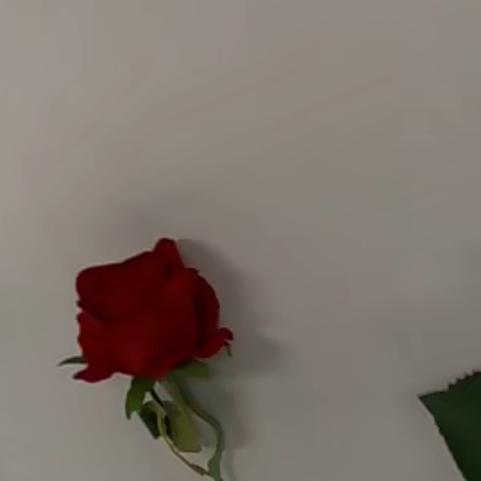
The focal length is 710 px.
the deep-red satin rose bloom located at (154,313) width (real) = 7.8 cm.
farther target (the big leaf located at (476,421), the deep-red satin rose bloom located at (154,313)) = The deep-red satin rose bloom.
